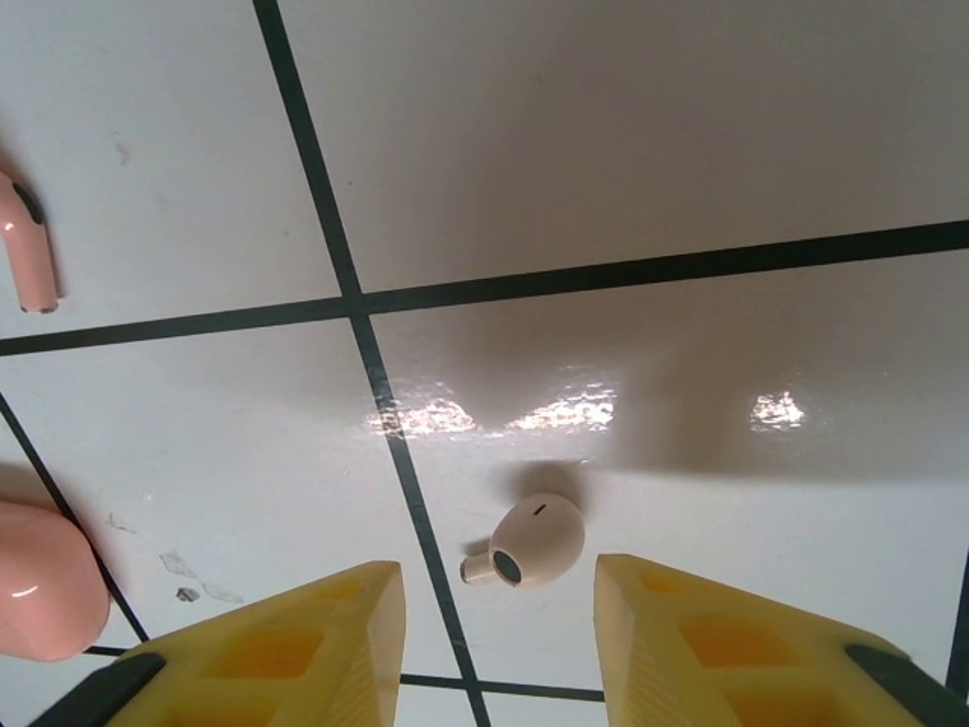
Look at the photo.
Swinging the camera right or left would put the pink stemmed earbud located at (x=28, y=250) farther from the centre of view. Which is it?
Right
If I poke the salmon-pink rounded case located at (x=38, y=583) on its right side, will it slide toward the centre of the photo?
No
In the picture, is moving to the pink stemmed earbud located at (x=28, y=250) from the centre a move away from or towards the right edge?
Away from
